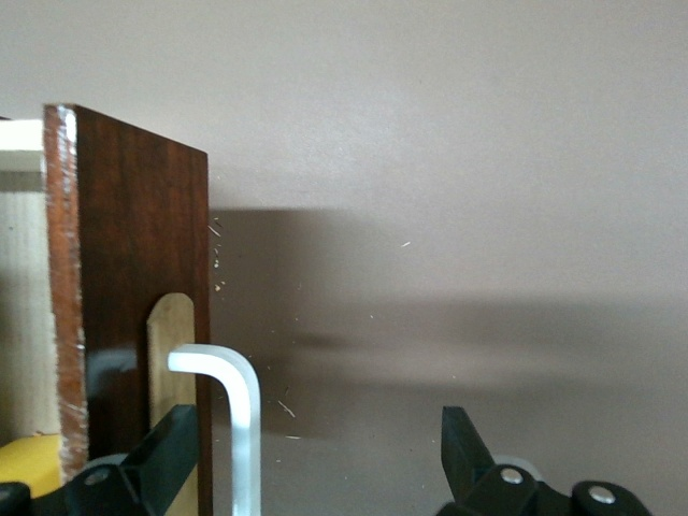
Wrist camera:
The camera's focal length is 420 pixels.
[request] Sliding the yellow block at [29, 461] toward the white U-shaped handle at [218, 362]? Push it left or right, as the camera sees it? Return JSON.
[reply] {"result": "right"}
[request] Pushing the white U-shaped handle at [218, 362] over toward the yellow block at [29, 461]: right or left, camera view? Return JSON.
[reply] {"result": "left"}
[request] In image coordinates where y increases downward, which object has the smaller y value: the yellow block at [29, 461] or the white U-shaped handle at [218, 362]? Return JSON.
[reply] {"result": "the white U-shaped handle"}
[request] If you pan a magnifier downward starting at the photo's top edge, which of the white U-shaped handle at [218, 362] or the yellow block at [29, 461] does it pass over first? Return JSON.
[reply] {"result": "the white U-shaped handle"}
